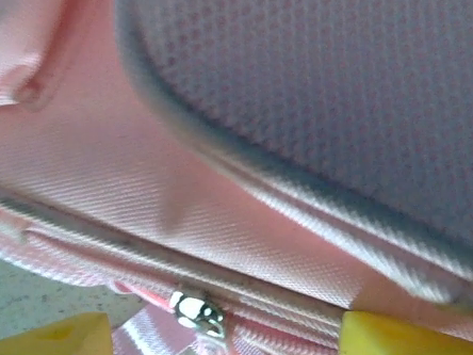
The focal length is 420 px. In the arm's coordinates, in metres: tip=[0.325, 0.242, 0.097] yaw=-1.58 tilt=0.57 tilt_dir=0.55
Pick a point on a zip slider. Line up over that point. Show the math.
Zip slider: pixel (197, 312)
Going straight down, the gripper lands at: (235, 323)
Gap right in the image: about -0.008 m
Gap up in the image: about 0.003 m
Image right, in the arm's axes = (cos(yaw), sin(yaw)) = (cos(-1.58), sin(-1.58)) = (-0.009, -1.000)
Image up, in the arm's axes = (-sin(yaw), cos(yaw)) = (1.000, -0.009)
Move = gap right * image right + gap up * image up = -0.008 * (-0.009, -1.000) + 0.003 * (1.000, -0.009) = (0.003, 0.008) m
New position = tip + move = (0.325, 0.242) + (0.003, 0.008) = (0.328, 0.250) m
Distance to move = sqrt(0.003^2 + 0.008^2) = 0.009 m
Lined up before moving (within 0.02 m)? 0.009 < 0.02, so yes
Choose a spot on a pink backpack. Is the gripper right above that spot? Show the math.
Pink backpack: pixel (265, 127)
Going straight down, the gripper lands at: (235, 323)
Gap right in the image: about 0.015 m
Gap up in the image: about 0.043 m
Image right, in the arm's axes = (cos(yaw), sin(yaw)) = (cos(-1.58), sin(-1.58)) = (-0.009, -1.000)
Image up, in the arm's axes = (-sin(yaw), cos(yaw)) = (1.000, -0.009)
Move = gap right * image right + gap up * image up = 0.015 * (-0.009, -1.000) + 0.043 * (1.000, -0.009) = (0.043, -0.015) m
New position = tip + move = (0.325, 0.242) + (0.043, -0.015) = (0.368, 0.227) m
Distance to move = sqrt(0.043^2 + (-0.015)^2) = 0.046 m
Lined up (within 0.02 m)? 0.046 >= 0.02, so no
